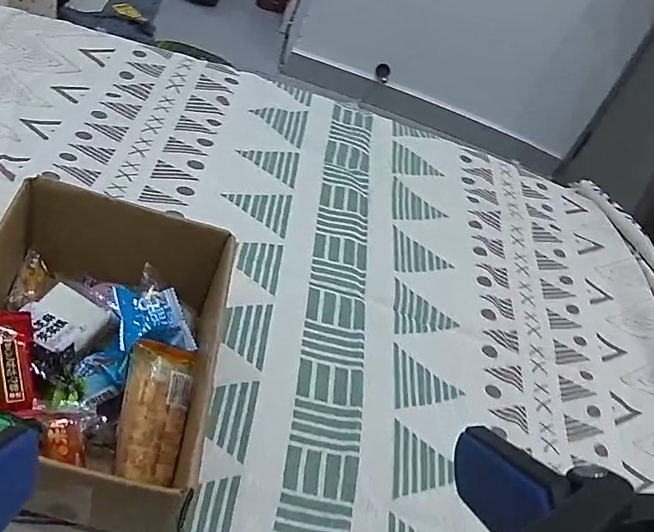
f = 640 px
1. Locate an open cardboard box with one point.
(207, 347)
2. Report the point-to-point distance between the blue packet at (156, 312) and the point at (440, 237). Answer in cm. Round it.
37
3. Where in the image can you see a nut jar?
Not in frame
4. What's the depth to the patterned bedspread at (384, 308) (cm)? Round it.
57
